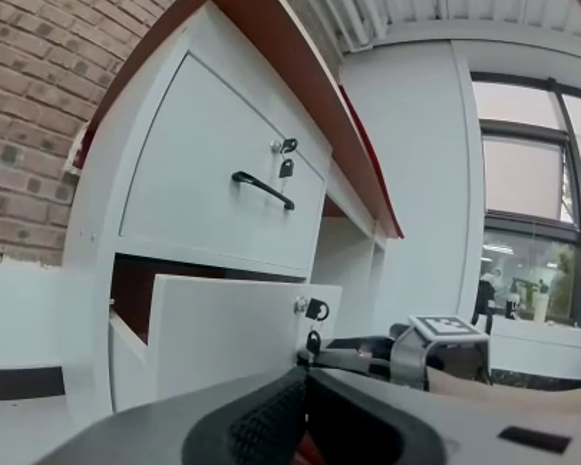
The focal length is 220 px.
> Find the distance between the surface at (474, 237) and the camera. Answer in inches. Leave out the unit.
42.0
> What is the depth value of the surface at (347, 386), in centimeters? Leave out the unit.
7.6
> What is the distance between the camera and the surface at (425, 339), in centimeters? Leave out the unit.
15.4
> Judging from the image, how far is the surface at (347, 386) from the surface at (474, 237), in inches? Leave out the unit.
57.6
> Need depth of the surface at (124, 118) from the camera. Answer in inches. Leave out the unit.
6.0
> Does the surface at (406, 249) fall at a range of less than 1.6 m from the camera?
yes
